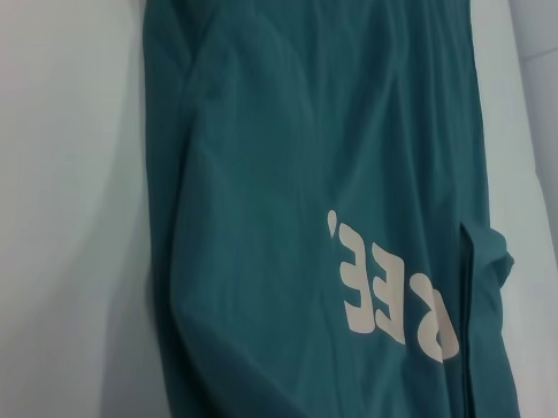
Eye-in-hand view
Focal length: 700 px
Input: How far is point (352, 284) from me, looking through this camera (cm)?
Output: 35.2 cm
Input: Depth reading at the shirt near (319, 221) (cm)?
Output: 32.0 cm
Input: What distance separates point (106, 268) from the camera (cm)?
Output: 21.1 cm
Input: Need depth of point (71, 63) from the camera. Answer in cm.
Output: 21.8 cm
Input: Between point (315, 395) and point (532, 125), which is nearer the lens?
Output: point (315, 395)
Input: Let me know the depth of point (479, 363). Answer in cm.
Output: 42.5 cm
